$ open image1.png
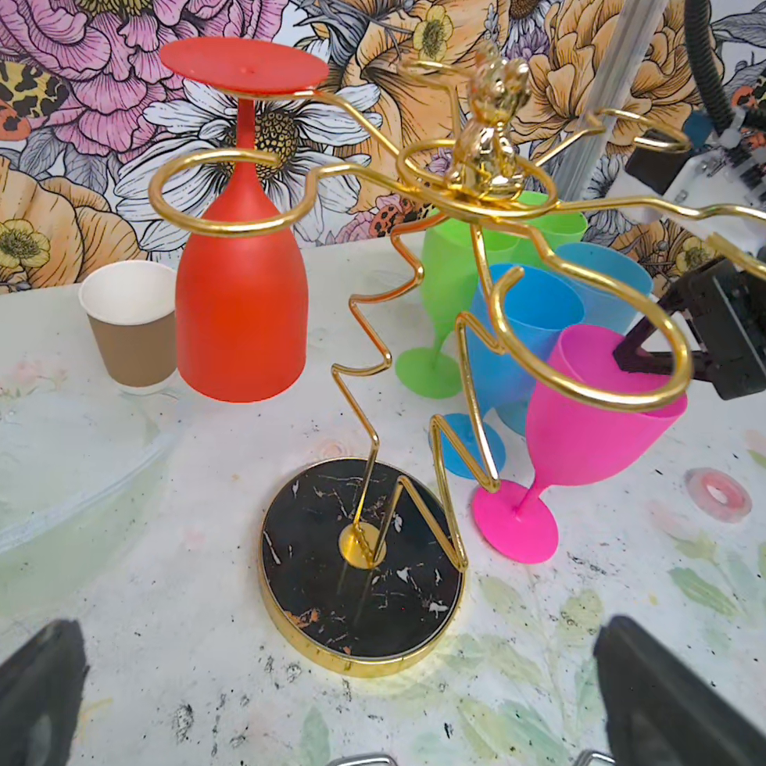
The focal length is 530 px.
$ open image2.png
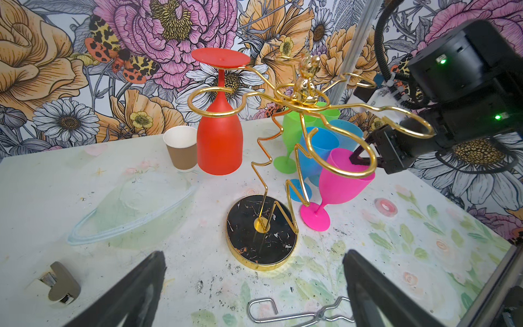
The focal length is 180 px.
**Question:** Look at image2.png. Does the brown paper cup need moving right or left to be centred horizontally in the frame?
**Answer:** Right.

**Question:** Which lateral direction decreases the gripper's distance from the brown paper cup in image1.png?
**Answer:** Left.

